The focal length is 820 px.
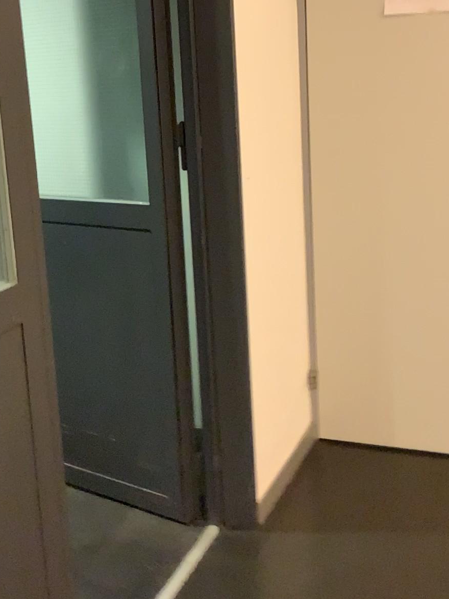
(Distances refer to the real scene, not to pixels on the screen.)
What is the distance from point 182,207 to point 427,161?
0.94 m

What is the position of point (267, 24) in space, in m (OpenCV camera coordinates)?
(0.14, -0.90, 2.62)

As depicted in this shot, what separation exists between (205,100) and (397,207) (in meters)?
0.92

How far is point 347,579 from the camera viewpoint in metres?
2.37

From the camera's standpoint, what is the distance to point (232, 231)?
244 cm

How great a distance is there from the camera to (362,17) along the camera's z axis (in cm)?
276

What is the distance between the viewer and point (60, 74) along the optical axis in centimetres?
258

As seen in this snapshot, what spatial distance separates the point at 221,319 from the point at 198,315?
0.07 m

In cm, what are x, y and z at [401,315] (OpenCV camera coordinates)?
(64, 6, 302)

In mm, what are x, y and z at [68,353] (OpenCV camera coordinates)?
(-534, 183, 2818)

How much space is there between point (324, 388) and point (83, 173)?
4.14ft

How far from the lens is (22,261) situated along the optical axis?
1607mm

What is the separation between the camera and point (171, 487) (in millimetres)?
2708

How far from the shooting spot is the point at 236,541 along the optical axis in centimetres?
258

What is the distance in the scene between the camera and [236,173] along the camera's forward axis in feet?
7.90

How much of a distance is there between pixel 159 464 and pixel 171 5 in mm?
1443

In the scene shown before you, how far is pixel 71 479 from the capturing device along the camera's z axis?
2885 mm
